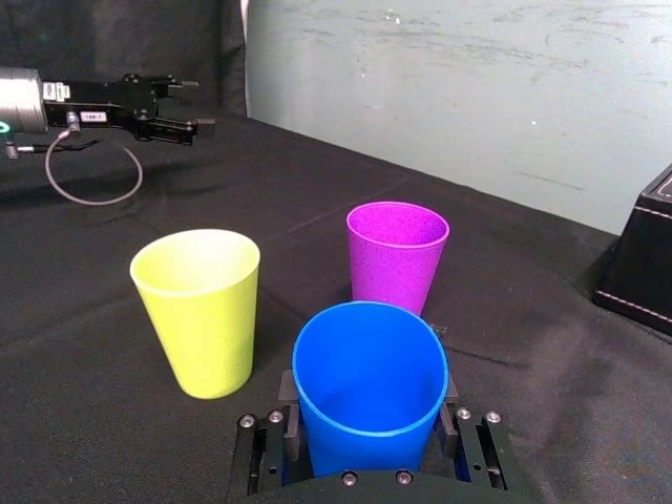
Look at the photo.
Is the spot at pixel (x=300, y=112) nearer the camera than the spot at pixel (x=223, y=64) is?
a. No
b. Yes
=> a
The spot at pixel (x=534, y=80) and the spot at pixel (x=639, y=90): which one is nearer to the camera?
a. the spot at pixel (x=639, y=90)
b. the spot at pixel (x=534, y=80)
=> a
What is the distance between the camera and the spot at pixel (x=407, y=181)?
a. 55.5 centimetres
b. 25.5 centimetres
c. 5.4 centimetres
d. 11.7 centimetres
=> a
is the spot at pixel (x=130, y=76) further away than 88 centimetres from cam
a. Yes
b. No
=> b
